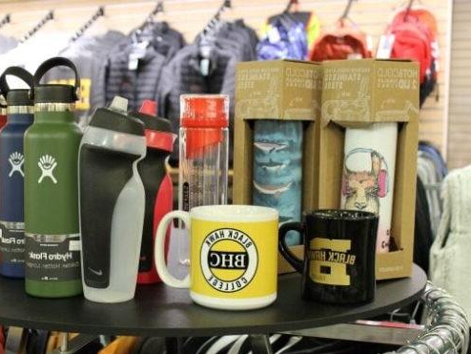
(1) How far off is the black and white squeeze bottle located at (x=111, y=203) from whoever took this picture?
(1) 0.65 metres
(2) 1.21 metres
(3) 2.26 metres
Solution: (2) 1.21 metres
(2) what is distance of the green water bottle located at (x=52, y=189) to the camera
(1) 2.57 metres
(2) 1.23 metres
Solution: (2) 1.23 metres
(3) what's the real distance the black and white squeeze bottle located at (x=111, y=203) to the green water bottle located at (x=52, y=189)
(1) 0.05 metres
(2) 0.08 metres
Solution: (2) 0.08 metres
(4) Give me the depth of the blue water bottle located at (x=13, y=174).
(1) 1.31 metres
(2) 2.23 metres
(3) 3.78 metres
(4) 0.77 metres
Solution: (1) 1.31 metres
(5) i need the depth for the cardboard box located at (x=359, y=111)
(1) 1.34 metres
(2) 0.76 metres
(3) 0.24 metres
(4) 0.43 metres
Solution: (1) 1.34 metres
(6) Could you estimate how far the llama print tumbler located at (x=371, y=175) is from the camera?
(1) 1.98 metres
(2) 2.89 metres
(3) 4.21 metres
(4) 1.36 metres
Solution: (4) 1.36 metres
